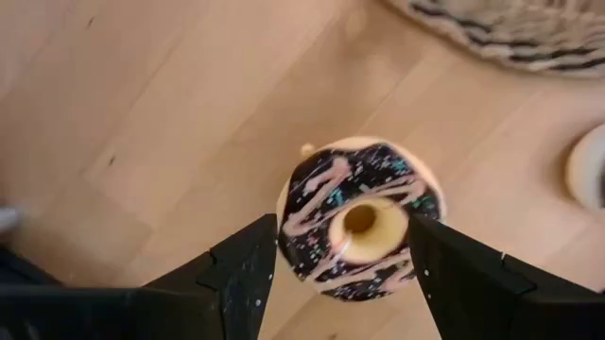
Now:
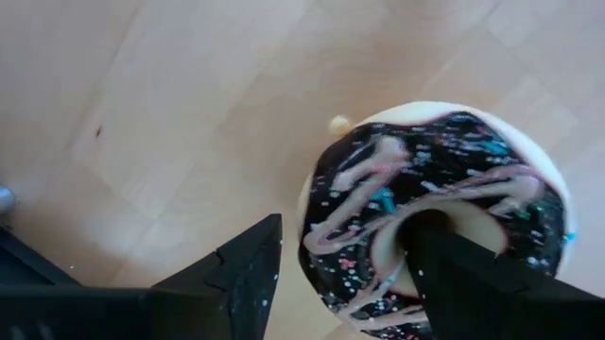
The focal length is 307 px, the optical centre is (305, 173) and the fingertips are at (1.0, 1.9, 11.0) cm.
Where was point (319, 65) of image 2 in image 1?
[291, 112]
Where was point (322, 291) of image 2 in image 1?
[295, 263]
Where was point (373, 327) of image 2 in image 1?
[329, 287]
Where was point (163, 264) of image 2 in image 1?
[156, 269]
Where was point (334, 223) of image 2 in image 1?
[305, 213]
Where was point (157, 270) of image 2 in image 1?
[150, 274]
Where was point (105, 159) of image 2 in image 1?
[114, 183]
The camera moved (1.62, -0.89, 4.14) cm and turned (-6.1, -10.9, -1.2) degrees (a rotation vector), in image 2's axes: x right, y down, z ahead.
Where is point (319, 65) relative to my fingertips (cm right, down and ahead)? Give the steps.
Same point in image 1: (291, 112)
Lens distortion: small
Corrected for the turn = (291, 112) rotated by (6.1, 10.9, 1.2) degrees = (352, 77)
Disparity in x = 352 − 319 = 33 px
Pixels from centre = 352 − 305 = 47 px
Depth = (focal length × move right − pixels from centre × move ahead) ÷ disparity = (307 × 1.62 − 47 × 4.14) ÷ 33 = (497.34 − 194.58) ÷ 33 = 302.76 ÷ 33 = 9.2 cm
Right of the camera = (x − centre x) × depth ÷ focal length = (319 − 305) × 9.2 ÷ 307 = 0.4 cm
Down from the camera = (y − centre y) × depth ÷ focal length = (65 − 173) × 9.2 ÷ 307 = -3.2 cm
Offset = (right, down, depth) − fingertips = (0.4, -3.2, 9.2) − (1.0, 1.9, 11.0) = (-0.6, -5.1, -1.8) cm
Would the fingertips close on that exact spot? no
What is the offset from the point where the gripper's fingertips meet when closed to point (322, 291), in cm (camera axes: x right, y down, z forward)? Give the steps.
Same point in image 1: (295, 263)
Lens distortion: small
Corrected for the turn = (295, 263) rotated by (6.1, 10.9, 1.2) degrees = (352, 230)
Disparity in y = 230 − 291 = -61 px
Pixels from centre = 230 − 173 = 57 px
Depth = (focal length × move down − pixels from centre × move ahead) ÷ disparity = (307 × (-0.89) − 57 × 4.14) ÷ (-61) = (-273.23 − 235.98) ÷ (-61) = -509.21 ÷ (-61) = 8.3 cm
Right of the camera = (x − centre x) × depth ÷ focal length = (322 − 305) × 8.3 ÷ 307 = 0.5 cm
Down from the camera = (y − centre y) × depth ÷ focal length = (291 − 173) × 8.3 ÷ 307 = 3.2 cm
Offset = (right, down, depth) − fingertips = (0.5, 3.2, 8.3) − (1.0, 1.9, 11.0) = (-0.5, 1.3, -2.7) cm
Would the fingertips close on that exact spot? maybe
